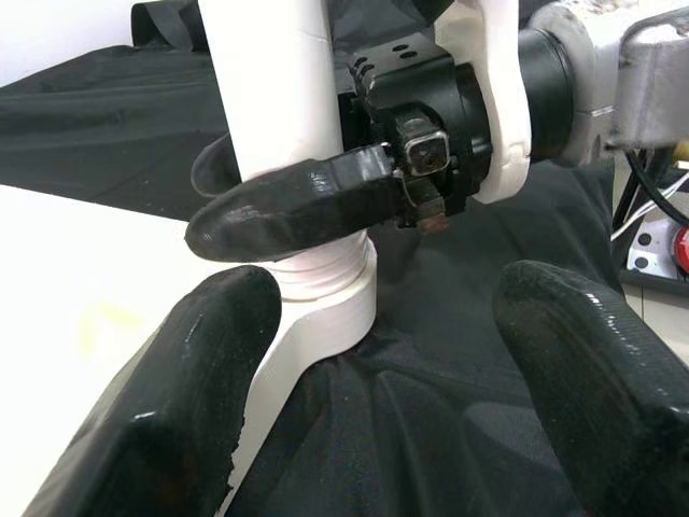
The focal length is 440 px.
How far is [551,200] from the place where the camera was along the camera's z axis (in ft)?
0.960

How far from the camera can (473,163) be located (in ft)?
0.447

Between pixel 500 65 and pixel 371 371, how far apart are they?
0.143 metres

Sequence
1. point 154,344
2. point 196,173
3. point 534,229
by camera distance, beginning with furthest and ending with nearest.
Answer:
point 534,229
point 196,173
point 154,344

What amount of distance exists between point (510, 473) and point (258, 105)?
16.3cm

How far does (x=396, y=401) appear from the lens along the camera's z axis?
19.7cm

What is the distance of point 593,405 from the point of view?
0.066m

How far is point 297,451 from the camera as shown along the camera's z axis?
18.4cm

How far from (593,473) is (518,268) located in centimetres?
4.0

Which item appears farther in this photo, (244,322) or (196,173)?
(196,173)

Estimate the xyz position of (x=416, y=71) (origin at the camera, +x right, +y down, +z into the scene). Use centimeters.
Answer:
(2.1, -5.7, 13.0)

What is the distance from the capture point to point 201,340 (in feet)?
0.221

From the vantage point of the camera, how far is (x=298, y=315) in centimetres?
18.8

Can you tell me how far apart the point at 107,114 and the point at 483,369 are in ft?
1.676

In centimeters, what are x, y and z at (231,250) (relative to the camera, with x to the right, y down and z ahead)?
(-3.3, -0.3, 12.5)

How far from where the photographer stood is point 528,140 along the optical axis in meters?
0.133

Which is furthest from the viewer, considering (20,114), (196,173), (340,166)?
(20,114)

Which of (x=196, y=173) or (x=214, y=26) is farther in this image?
(x=196, y=173)

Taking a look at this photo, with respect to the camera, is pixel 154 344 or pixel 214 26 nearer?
pixel 154 344

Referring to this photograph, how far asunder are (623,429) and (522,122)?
0.097 m

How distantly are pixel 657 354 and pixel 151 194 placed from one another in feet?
1.221

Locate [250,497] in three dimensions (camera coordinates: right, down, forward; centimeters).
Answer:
(-3.8, 9.3, 17.2)

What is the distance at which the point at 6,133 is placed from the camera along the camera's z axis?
491 millimetres
